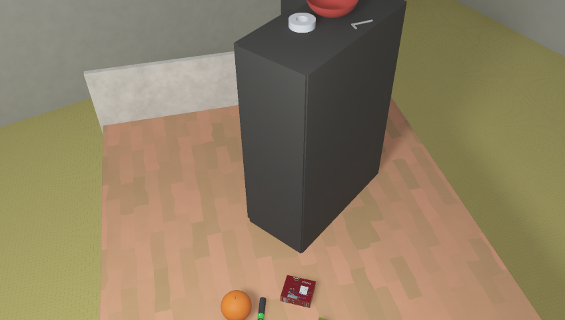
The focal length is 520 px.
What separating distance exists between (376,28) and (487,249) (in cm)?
77.2

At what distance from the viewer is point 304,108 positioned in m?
1.195

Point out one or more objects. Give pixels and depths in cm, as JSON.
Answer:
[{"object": "box", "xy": [298, 291], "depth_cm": 144.3}, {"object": "bowl", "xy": [332, 5], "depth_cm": 136.7}]

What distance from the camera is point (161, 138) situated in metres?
1.973

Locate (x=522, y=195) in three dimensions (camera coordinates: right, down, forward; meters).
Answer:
(1.236, 0.180, 2.659)

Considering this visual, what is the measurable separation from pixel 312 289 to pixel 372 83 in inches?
23.62

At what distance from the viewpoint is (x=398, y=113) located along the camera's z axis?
6.814 ft

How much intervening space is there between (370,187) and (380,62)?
1.668 ft

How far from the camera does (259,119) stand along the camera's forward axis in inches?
52.40

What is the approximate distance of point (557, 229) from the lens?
2493 millimetres

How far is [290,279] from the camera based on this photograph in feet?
4.831

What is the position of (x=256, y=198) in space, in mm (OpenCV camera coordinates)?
(-80, 116, 1561)

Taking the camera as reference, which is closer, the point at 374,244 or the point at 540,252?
the point at 374,244

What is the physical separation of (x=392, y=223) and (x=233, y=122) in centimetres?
75.7

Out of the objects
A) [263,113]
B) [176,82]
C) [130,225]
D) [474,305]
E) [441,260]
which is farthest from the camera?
[176,82]

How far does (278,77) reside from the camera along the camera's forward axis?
1195 millimetres

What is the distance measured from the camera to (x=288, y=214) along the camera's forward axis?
149.1 centimetres

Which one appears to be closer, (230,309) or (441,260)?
(230,309)
